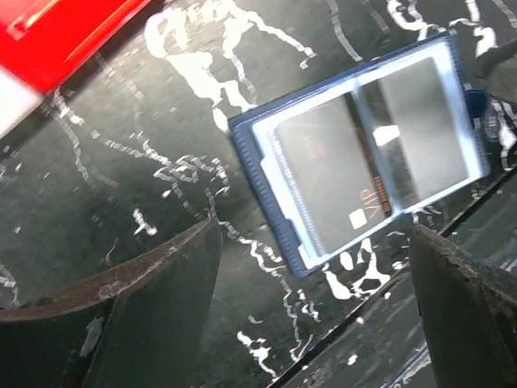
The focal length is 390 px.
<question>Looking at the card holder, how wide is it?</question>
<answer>9.8 centimeters</answer>
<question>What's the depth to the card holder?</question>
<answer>24.1 centimeters</answer>
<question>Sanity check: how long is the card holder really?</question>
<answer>14.8 centimeters</answer>
